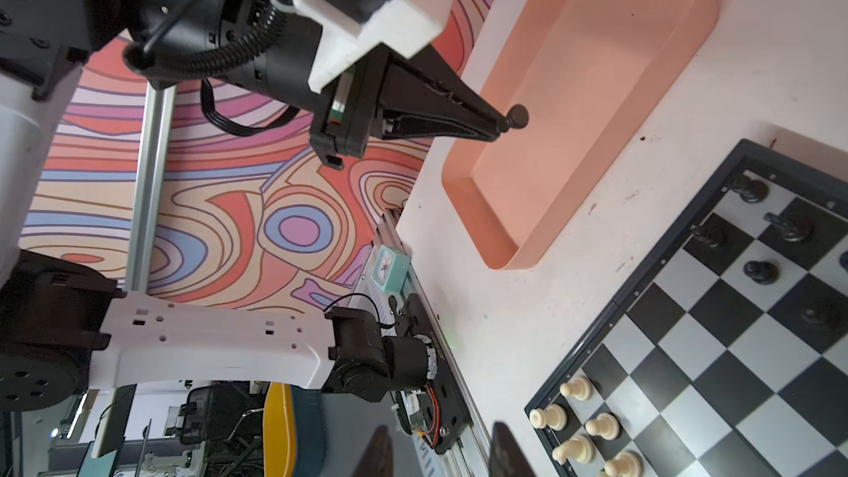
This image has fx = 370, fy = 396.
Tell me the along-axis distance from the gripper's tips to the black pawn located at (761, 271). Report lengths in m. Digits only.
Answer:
0.108
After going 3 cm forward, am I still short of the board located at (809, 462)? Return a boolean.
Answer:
true
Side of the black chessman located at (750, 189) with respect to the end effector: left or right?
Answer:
right
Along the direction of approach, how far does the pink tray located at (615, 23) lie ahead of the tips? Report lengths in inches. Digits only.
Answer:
12.7
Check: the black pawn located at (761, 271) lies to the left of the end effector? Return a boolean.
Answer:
false
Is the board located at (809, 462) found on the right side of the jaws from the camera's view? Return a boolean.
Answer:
true
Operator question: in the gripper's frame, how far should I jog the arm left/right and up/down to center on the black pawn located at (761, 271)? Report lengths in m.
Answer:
0.180 right and 0.021 down
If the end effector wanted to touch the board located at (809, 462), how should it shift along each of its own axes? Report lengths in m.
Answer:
0.181 right, 0.084 down and 0.049 forward
